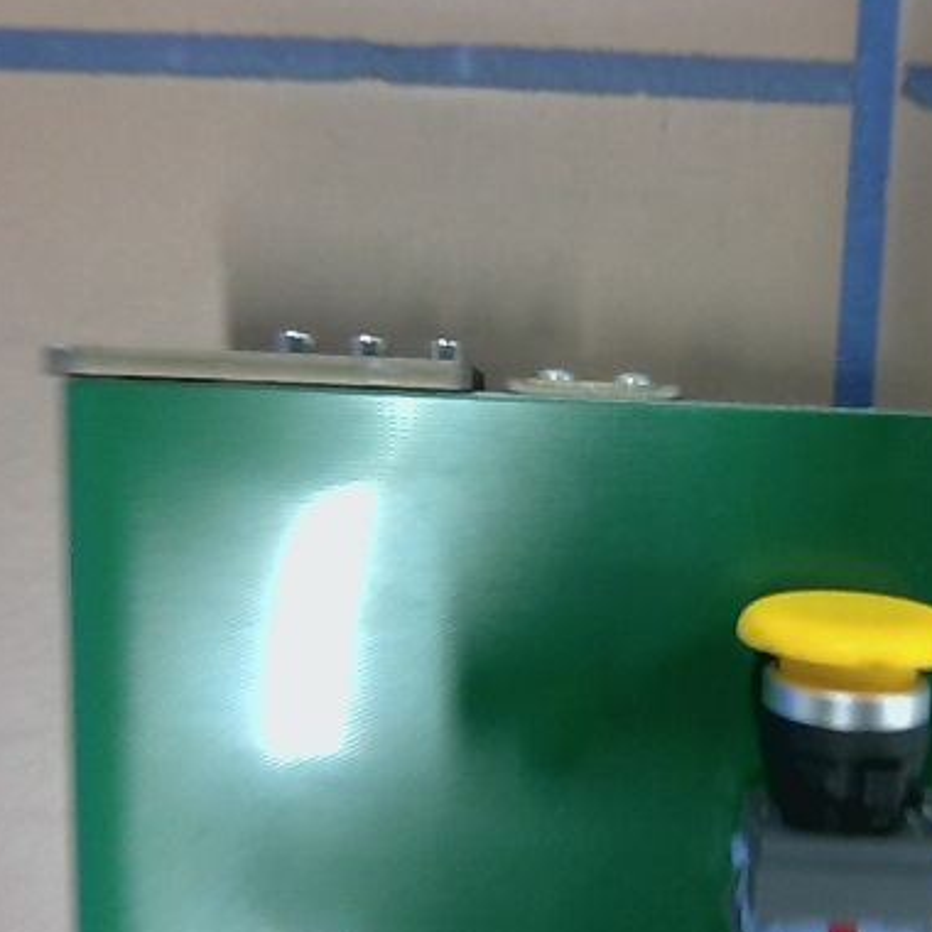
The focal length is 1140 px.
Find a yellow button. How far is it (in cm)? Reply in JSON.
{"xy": [840, 641], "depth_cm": 20.9}
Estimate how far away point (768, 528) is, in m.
0.216
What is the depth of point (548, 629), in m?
0.218
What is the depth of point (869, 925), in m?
0.210
